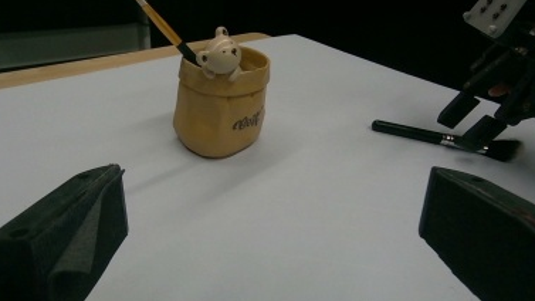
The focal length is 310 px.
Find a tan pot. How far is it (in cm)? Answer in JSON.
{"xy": [220, 108], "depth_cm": 24.6}
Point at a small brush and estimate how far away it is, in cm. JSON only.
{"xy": [503, 151], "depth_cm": 32.6}
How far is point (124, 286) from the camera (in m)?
0.171
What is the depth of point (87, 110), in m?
0.319
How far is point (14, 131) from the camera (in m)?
0.275
